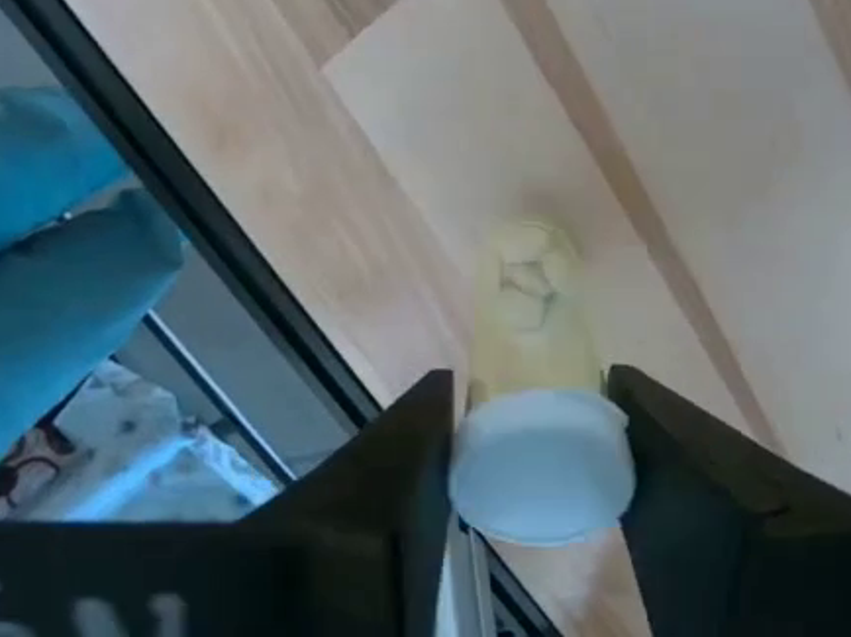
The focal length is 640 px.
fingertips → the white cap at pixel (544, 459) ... 2.3 centimetres
